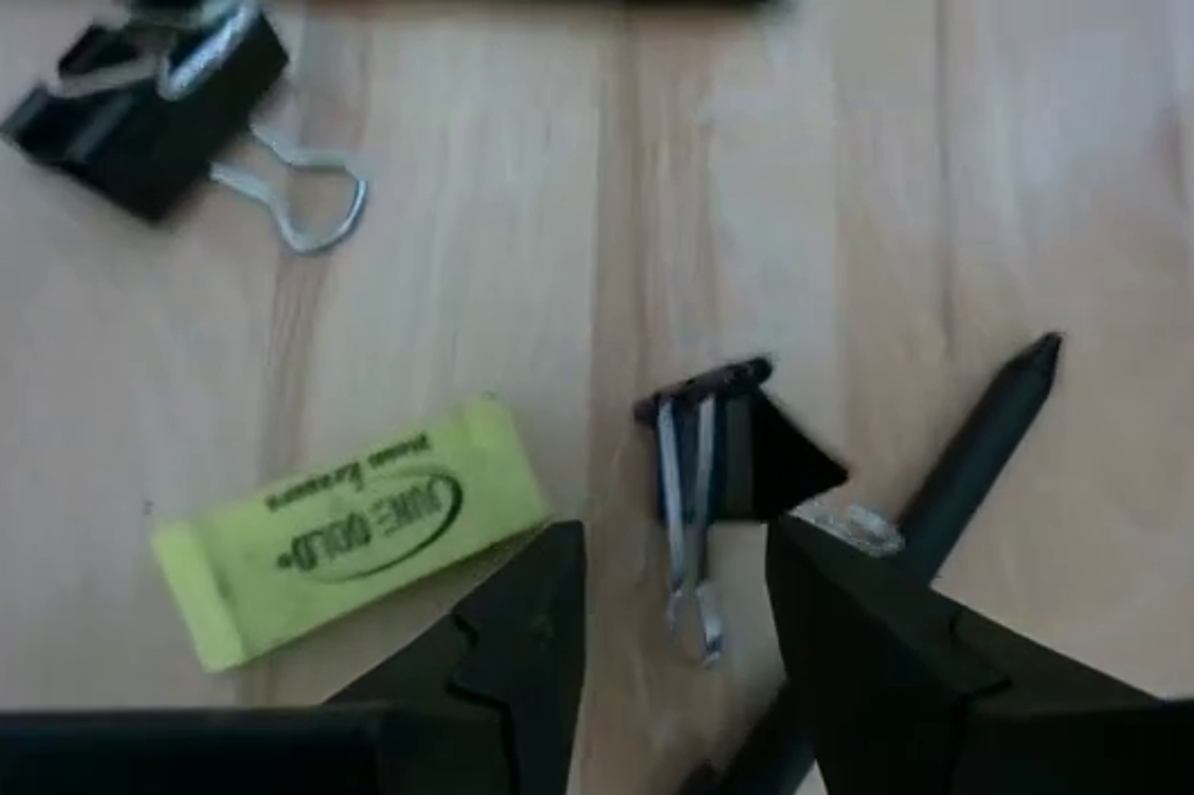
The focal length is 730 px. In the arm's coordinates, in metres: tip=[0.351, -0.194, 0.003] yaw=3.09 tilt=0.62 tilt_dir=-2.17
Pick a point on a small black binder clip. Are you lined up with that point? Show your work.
Small black binder clip: at (716, 461)
Where the gripper would land if lowered straight down: (669, 541)
Error right in the image ~ 0.000 m
Error up in the image ~ 0.011 m
Image right, in the arm's axes = (cos(yaw), sin(yaw)) = (cos(3.09), sin(3.09)) = (-0.999, 0.052)
Image up, in the arm's axes = (-sin(yaw), cos(yaw)) = (-0.052, -0.999)
Move = error right * image right + error up * image up = 0.000 * (-0.999, 0.052) + 0.011 * (-0.052, -0.999) = (-0.001, -0.011) m
Goal = tip + move = (0.351, -0.194) + (-0.001, -0.011) = (0.350, -0.205) m
Length of the move = sqrt((-0.001)**2 + (-0.011)**2) = 0.011 m
Lined up (within 0.02 m)? 0.011 < 0.02, so yes
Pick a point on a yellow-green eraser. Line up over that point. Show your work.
Yellow-green eraser: at (348, 536)
Where the gripper would land if lowered straight down: (669, 541)
Error right in the image ~ -0.045 m
Error up in the image ~ 0.001 m
Image right, in the arm's axes = (cos(yaw), sin(yaw)) = (cos(3.09), sin(3.09)) = (-0.999, 0.052)
Image up, in the arm's axes = (-sin(yaw), cos(yaw)) = (-0.052, -0.999)
Move = error right * image right + error up * image up = -0.045 * (-0.999, 0.052) + 0.001 * (-0.052, -0.999) = (0.045, -0.003) m
Goal = tip + move = (0.351, -0.194) + (0.045, -0.003) = (0.396, -0.197) m
Length of the move = sqrt(0.045**2 + (-0.003)**2) = 0.045 m
Already lined up (within 0.02 m)? 0.045 >= 0.02, so no
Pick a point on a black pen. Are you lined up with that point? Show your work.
Black pen: at (969, 461)
Where the gripper would land if lowered straight down: (669, 541)
Error right in the image ~ 0.055 m
Error up in the image ~ 0.013 m
Image right, in the arm's axes = (cos(yaw), sin(yaw)) = (cos(3.09), sin(3.09)) = (-0.999, 0.052)
Image up, in the arm's axes = (-sin(yaw), cos(yaw)) = (-0.052, -0.999)
Move = error right * image right + error up * image up = 0.055 * (-0.999, 0.052) + 0.013 * (-0.052, -0.999) = (-0.056, -0.010) m
Goal = tip + move = (0.351, -0.194) + (-0.056, -0.010) = (0.295, -0.204) m
Length of the move = sqrt((-0.056)**2 + (-0.010)**2) = 0.057 m
Lined up (within 0.02 m)? 0.057 >= 0.02, so no
